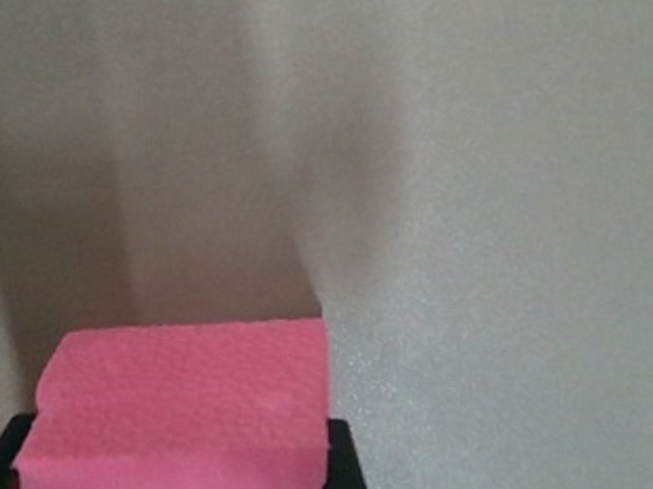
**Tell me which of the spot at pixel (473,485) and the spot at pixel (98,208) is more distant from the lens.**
The spot at pixel (473,485).

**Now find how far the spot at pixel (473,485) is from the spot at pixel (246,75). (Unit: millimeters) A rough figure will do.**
111 mm.

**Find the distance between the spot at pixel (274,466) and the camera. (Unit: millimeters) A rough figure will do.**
134 mm.

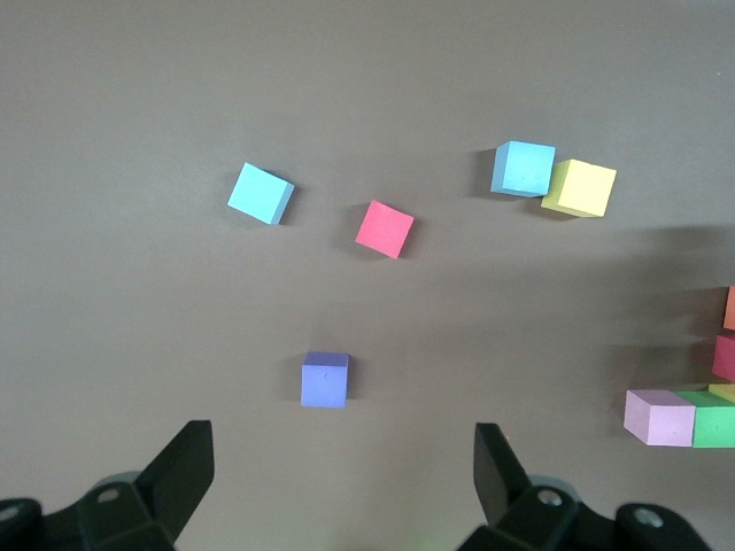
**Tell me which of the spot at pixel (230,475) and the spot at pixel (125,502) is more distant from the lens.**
The spot at pixel (230,475).

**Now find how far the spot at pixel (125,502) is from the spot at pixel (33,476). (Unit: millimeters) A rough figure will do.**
781 mm.

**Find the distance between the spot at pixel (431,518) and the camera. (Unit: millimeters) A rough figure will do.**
694 mm.

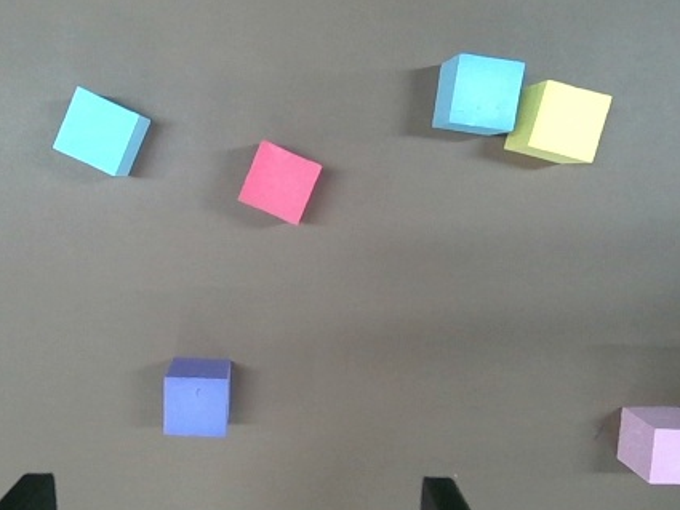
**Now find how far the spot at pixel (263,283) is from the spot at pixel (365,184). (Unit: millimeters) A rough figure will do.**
144 mm.

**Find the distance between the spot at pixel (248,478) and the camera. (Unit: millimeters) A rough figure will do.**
655 mm.

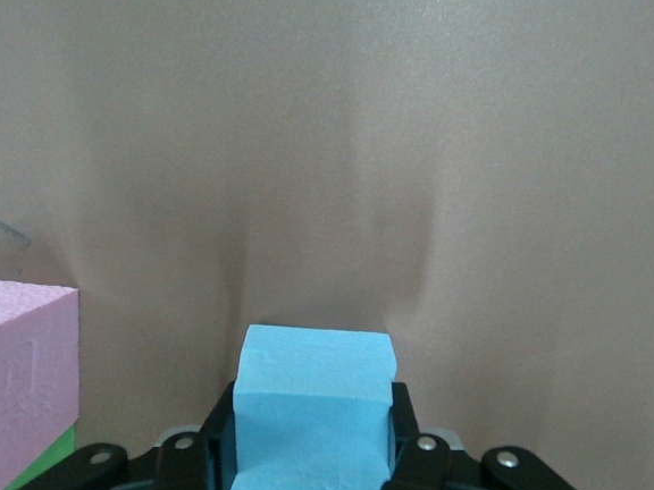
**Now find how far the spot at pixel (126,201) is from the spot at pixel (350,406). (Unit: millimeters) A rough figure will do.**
121 mm.

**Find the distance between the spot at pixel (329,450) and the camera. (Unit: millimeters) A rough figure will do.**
137 mm.

